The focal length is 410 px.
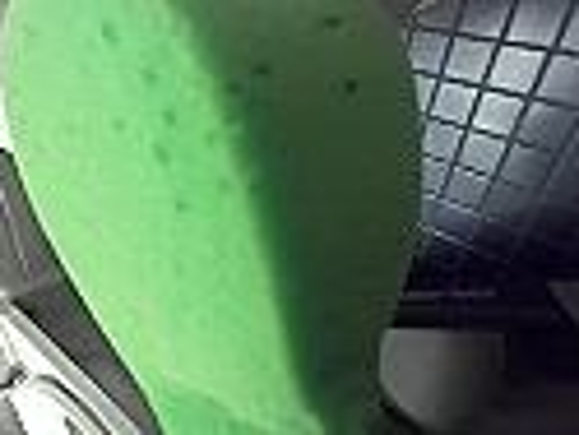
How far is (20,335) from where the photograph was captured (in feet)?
2.474

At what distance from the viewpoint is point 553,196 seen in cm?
47.7

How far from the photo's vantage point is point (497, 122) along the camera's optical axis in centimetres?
48.4

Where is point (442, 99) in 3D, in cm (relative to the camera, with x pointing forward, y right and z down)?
(50.8, 18.5, -14.4)

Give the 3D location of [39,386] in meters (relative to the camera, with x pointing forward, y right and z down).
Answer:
(0.697, -0.455, 0.309)

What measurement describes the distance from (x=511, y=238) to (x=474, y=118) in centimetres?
15.8

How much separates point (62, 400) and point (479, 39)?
825 millimetres

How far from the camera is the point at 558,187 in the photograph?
1.548ft

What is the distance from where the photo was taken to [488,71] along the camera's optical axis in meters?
0.467

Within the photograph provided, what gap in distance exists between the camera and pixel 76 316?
958 millimetres

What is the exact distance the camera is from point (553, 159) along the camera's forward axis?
18.33 inches

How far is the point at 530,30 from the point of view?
1.422ft

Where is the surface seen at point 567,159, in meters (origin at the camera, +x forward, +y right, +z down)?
(0.458, 0.298, -0.062)

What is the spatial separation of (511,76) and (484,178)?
11.9 centimetres

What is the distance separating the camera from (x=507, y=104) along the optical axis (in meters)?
0.470
